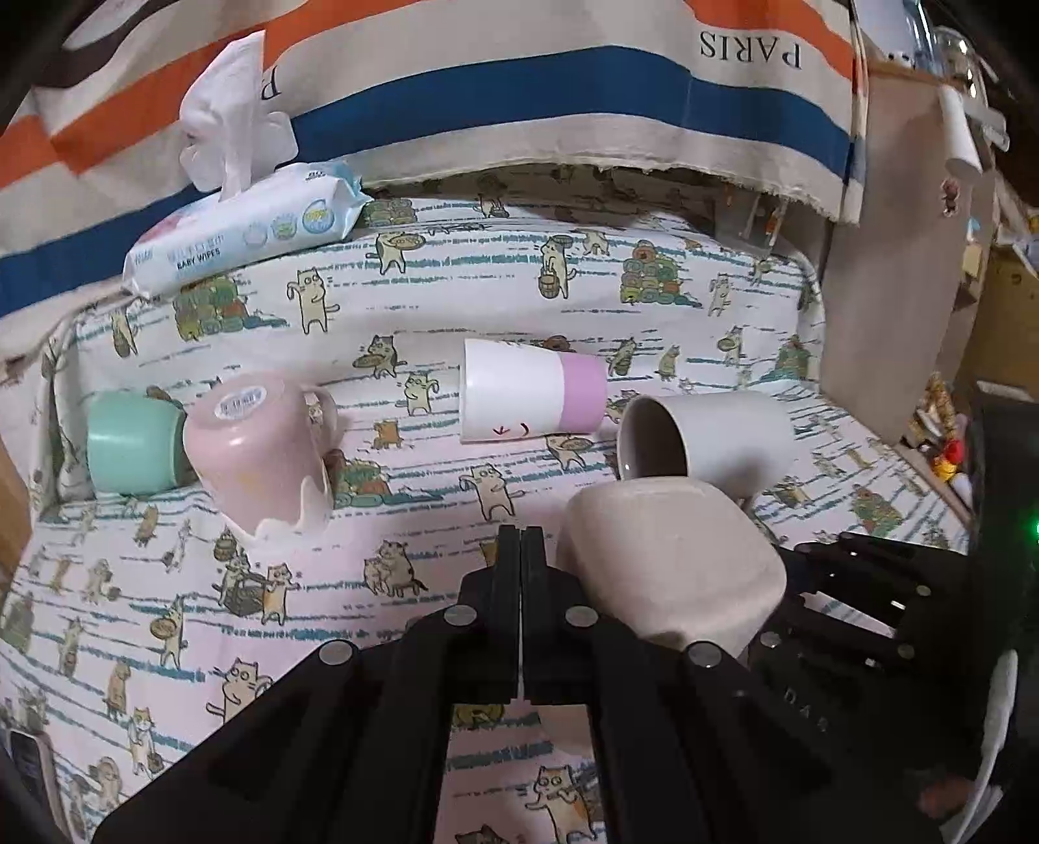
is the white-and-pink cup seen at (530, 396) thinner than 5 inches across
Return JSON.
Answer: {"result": true}
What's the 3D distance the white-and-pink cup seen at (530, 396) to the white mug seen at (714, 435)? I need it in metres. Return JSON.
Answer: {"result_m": 0.126}
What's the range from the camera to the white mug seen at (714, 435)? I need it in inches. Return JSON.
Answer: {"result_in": 8.2}
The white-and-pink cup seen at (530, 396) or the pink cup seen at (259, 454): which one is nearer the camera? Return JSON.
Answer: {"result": "pink cup"}
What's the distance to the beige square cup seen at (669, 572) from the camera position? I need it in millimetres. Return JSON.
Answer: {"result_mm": 93}
